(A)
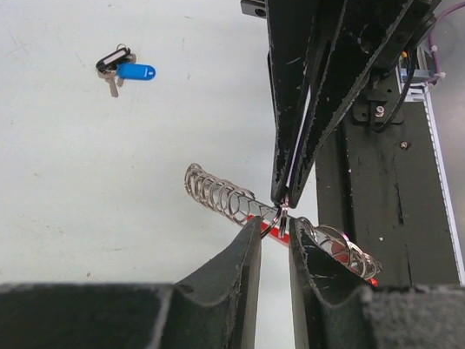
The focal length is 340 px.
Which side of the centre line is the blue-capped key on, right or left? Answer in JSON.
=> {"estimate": "left"}
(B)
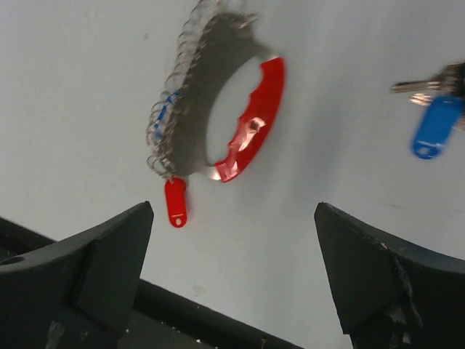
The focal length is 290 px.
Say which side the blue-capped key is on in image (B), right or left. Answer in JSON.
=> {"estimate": "right"}
